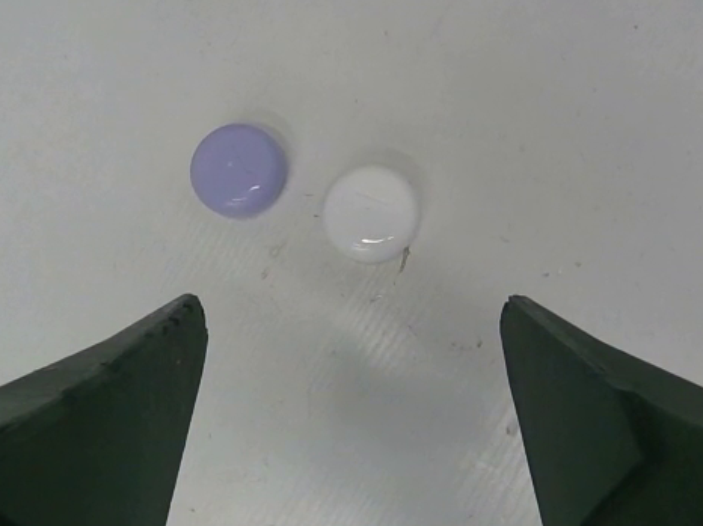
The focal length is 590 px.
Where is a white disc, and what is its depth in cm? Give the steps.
Location: (373, 213)
Endpoints: (371, 166), (371, 263)
Size in the image = 263 - 166 = 97 px
Physical size ≈ 4.9 cm
Distance from the camera = focal length · physical size / size in the image = 590 · 4.9 / 97 = 29.8 cm
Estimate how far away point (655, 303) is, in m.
0.284
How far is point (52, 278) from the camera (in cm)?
32.1
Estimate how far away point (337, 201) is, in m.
0.295
